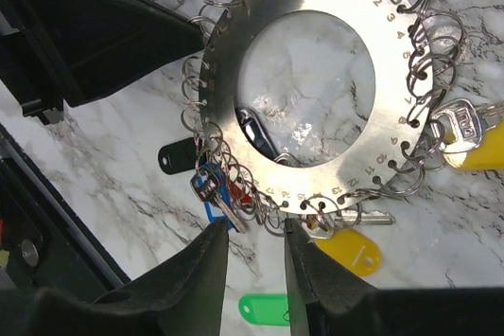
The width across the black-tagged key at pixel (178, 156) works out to 2 cm.
